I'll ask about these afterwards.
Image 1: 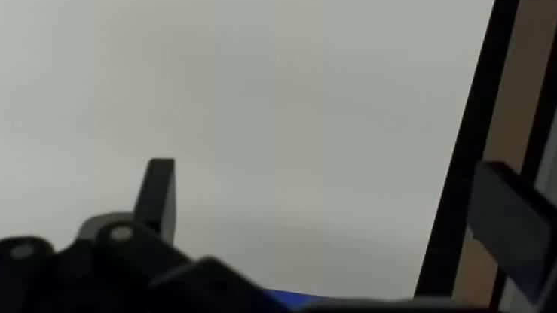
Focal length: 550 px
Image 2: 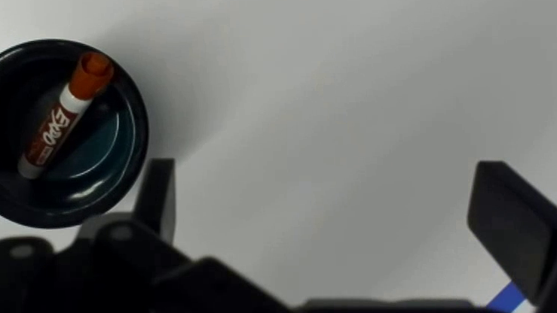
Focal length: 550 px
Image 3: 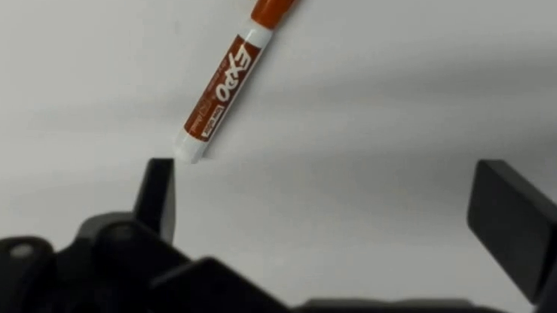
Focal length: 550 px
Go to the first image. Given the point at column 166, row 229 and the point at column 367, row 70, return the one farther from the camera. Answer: The point at column 367, row 70
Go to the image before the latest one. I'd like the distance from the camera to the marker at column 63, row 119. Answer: 30.4 cm
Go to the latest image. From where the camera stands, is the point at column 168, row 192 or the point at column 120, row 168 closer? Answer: The point at column 168, row 192
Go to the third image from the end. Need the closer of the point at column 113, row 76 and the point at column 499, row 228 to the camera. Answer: The point at column 499, row 228
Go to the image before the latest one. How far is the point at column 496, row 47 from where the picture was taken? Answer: 48.9 cm
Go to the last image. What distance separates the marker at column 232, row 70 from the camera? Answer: 30.3 cm
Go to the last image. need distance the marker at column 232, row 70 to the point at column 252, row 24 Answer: 2.7 cm
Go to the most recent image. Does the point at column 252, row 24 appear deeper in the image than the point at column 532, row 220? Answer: Yes
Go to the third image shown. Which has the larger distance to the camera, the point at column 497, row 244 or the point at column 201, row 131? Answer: The point at column 201, row 131
